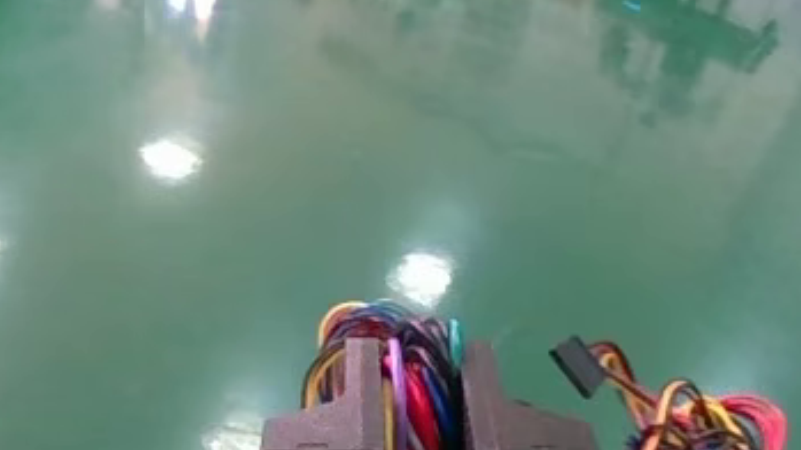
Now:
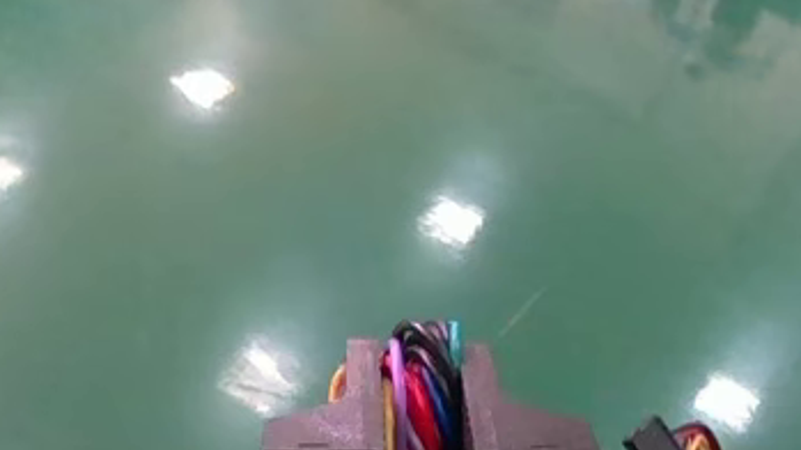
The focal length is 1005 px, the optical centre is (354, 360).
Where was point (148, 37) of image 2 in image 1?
[117, 109]
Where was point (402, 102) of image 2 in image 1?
[367, 156]
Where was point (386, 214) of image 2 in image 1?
[358, 267]
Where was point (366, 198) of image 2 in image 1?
[337, 247]
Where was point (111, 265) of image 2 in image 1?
[96, 319]
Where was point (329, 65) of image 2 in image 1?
[295, 125]
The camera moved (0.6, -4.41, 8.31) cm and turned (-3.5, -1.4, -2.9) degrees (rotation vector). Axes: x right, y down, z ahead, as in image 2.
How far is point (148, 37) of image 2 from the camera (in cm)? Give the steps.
Match in image 1: (117, 109)
Lens distortion: small
With the camera's turn undone = (117, 109) rotated by (3.5, 1.4, 2.9) degrees = (154, 33)
Disparity in x = 154 - 148 = 6 px, too small to triangulate
Estimated depth ≈ 244.5 cm
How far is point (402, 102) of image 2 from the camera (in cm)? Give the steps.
Match in image 1: (367, 156)
Lens distortion: small
With the camera's turn undone = (367, 156) rotated by (3.5, 1.4, 2.9) degrees = (404, 93)
Disparity in y = 93 - 102 = -9 px, too small to triangulate
Estimated depth ≈ 256.4 cm
